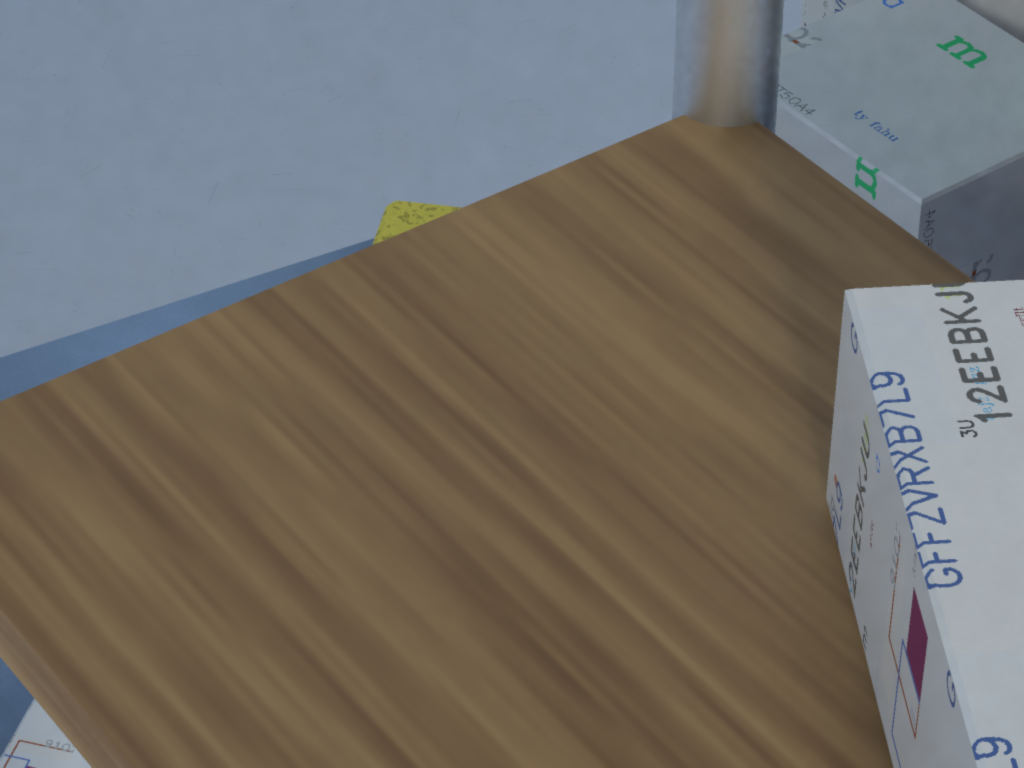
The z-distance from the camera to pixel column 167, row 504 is 42cm.
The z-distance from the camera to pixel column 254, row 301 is 45cm.
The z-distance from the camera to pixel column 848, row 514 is 40cm.
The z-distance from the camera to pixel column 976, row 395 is 38cm.
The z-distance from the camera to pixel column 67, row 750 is 71cm.
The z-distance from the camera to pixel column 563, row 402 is 43cm.
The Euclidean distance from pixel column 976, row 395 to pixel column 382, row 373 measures 10cm.
